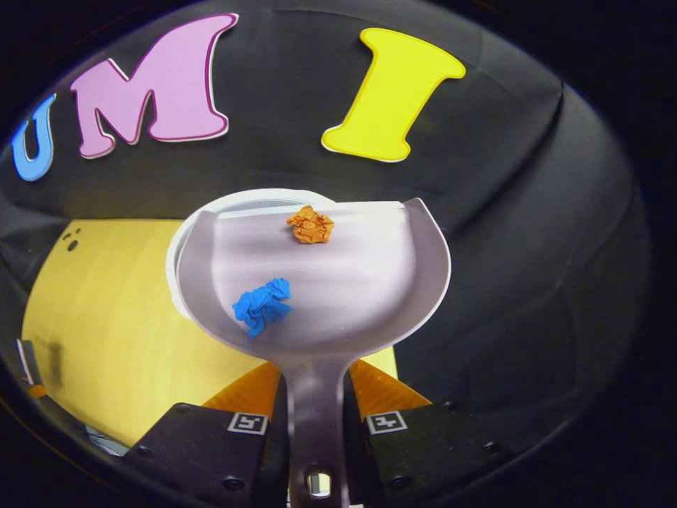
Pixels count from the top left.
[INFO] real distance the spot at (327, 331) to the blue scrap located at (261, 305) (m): 0.053
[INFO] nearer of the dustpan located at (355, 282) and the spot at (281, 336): spot at (281, 336)
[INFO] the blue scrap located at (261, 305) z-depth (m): 0.157
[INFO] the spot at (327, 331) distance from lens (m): 0.150
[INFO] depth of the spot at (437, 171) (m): 0.375
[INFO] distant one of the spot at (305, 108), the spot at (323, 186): spot at (323, 186)
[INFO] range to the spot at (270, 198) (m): 0.277
